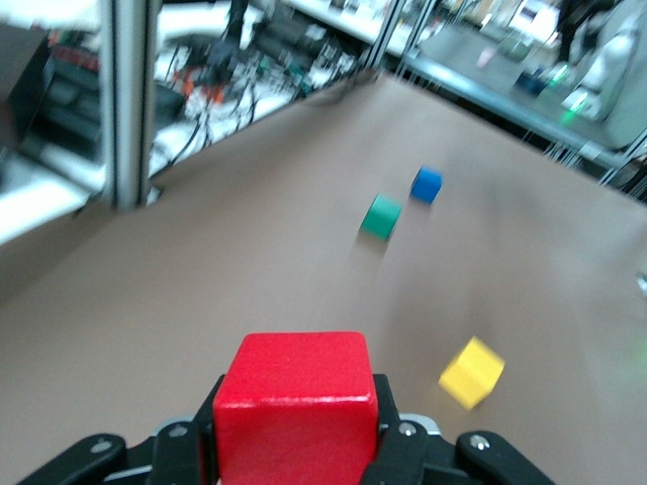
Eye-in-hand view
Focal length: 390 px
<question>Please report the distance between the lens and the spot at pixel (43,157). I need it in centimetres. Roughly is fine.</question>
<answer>52 cm</answer>
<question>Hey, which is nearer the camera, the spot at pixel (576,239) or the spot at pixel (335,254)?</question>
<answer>The spot at pixel (335,254)</answer>
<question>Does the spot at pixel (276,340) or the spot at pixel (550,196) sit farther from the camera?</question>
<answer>The spot at pixel (550,196)</answer>
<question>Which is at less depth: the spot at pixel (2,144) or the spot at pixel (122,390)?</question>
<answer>The spot at pixel (122,390)</answer>
